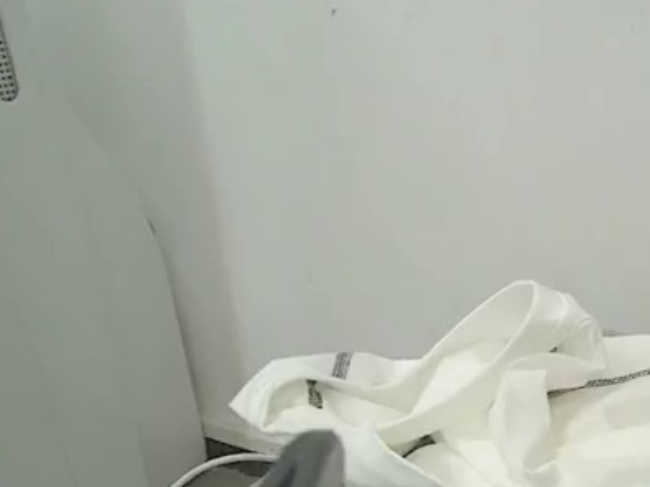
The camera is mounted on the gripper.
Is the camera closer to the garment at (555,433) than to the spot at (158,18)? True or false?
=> true
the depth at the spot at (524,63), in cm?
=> 72.2 cm
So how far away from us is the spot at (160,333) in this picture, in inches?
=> 42.4 in
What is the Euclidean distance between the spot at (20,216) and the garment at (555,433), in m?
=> 0.642 m
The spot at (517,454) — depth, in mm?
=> 317 mm
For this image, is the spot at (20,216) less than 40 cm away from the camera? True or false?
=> false
